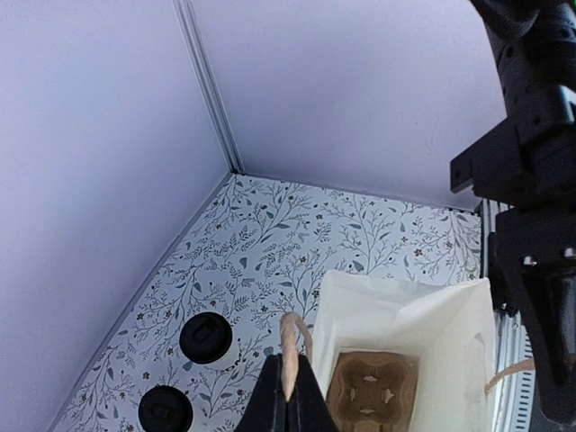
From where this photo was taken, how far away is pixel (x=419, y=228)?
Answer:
I'd estimate 65.5 centimetres.
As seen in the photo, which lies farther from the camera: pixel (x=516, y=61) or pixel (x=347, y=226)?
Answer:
That would be pixel (x=347, y=226).
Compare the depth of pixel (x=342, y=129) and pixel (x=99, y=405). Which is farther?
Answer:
Pixel (x=342, y=129) is more distant.
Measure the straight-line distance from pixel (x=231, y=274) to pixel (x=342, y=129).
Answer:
Close to 42.8 centimetres.
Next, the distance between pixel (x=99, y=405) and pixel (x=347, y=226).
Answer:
Close to 68.5 centimetres.
